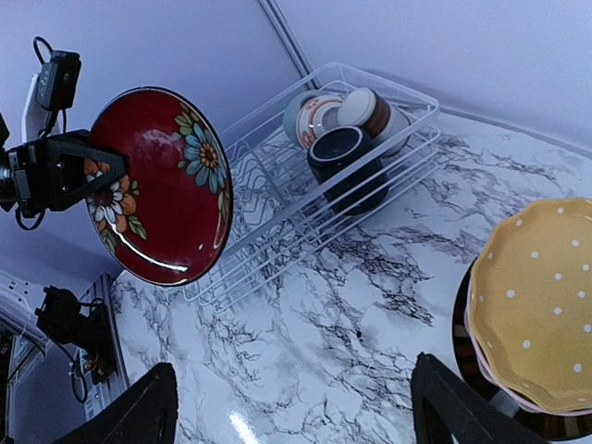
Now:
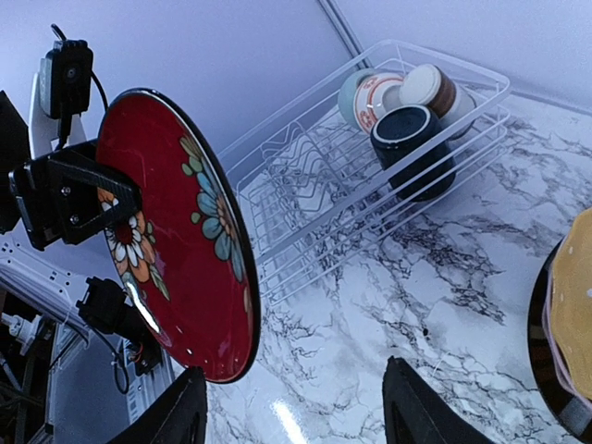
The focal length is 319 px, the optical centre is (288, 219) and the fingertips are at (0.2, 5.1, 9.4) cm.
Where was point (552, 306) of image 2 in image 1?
[472, 307]
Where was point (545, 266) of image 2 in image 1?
[468, 272]
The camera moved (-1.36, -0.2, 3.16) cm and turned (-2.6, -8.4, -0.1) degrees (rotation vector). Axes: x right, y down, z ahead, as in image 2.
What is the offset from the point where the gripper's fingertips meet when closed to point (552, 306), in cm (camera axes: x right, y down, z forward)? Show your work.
Match in image 1: (472, 307)
Lens distortion: too large to triangulate
Depth: about 17.5 cm
Right of the camera: about 19.7 cm
Down from the camera: about 6.5 cm
Offset = (right, down, depth) - fingertips = (19.7, 6.5, 17.5) - (0.2, 5.1, 9.4) = (19.5, 1.4, 8.1) cm
Between the fingers? no
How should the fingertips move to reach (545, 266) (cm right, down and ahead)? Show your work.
Match in image 1: (468, 272)
Lens distortion: too large to triangulate
Depth: about 22.3 cm
Right of the camera: about 23.4 cm
Down from the camera: about 4.3 cm
Offset = (right, down, depth) - fingertips = (23.4, 4.3, 22.3) - (0.2, 5.1, 9.4) = (23.2, -0.8, 12.9) cm
Between the fingers? no
